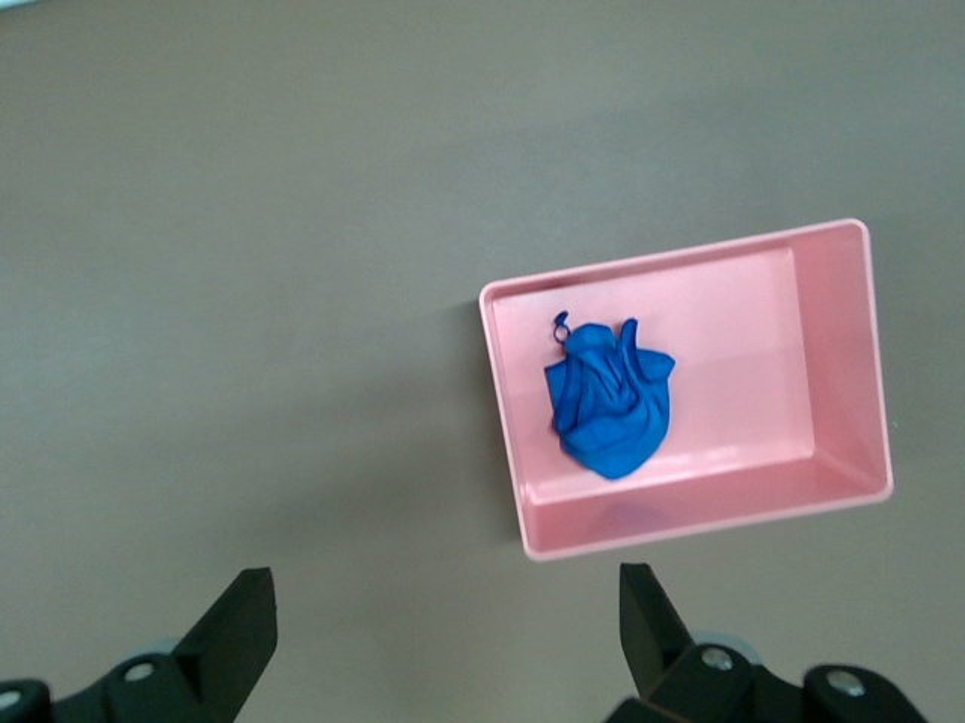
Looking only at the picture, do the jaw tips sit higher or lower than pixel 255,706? In the picture, the jaw tips appear higher than pixel 255,706.
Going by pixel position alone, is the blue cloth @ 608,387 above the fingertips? Yes.
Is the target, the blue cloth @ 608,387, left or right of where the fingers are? right
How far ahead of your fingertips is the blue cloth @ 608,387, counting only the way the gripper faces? Roughly 384 mm ahead of the tips.
